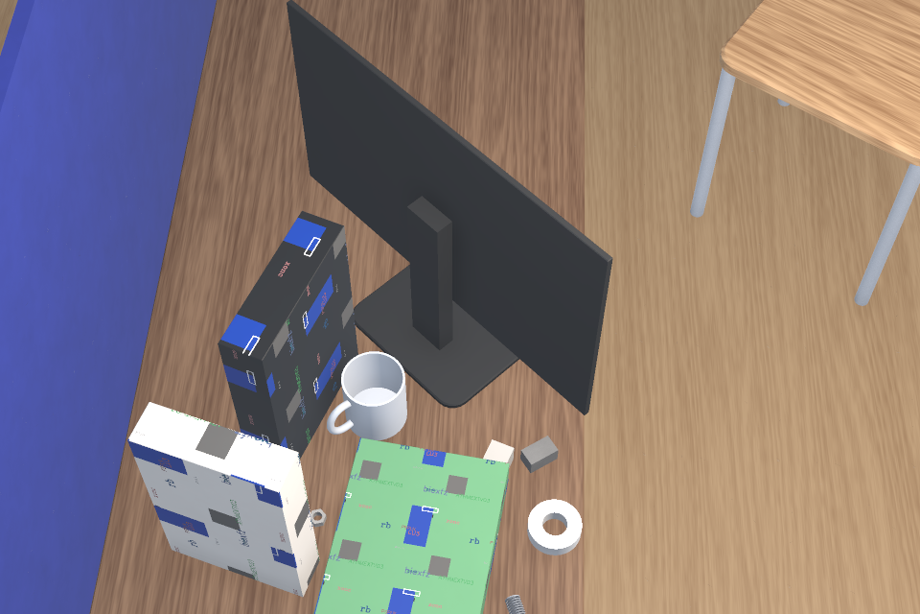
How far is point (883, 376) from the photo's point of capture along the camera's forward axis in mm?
2713

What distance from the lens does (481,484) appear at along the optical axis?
1.78 m

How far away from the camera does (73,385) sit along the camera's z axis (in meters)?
1.87

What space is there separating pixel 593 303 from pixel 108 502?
87.7 centimetres

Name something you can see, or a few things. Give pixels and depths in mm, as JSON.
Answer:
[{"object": "monitor", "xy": [448, 236], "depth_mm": 1743}]

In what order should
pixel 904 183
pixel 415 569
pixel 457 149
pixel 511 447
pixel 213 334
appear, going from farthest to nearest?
1. pixel 904 183
2. pixel 213 334
3. pixel 511 447
4. pixel 415 569
5. pixel 457 149

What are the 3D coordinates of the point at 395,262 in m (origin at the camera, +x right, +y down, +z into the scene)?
(-0.094, -0.065, 2.036)

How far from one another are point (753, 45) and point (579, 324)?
113.0 cm

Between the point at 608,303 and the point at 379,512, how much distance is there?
1.16 m

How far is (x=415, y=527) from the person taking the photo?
68.61 inches

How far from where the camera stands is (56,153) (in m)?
1.76

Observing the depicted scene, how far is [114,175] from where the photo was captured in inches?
79.73

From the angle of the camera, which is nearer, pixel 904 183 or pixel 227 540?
pixel 227 540

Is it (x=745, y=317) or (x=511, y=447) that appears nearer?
(x=511, y=447)

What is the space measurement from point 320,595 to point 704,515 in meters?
1.05

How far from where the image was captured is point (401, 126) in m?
1.68

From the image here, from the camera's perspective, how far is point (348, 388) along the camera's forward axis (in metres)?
1.87

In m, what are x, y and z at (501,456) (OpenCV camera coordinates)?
(0.054, 0.194, 1.825)
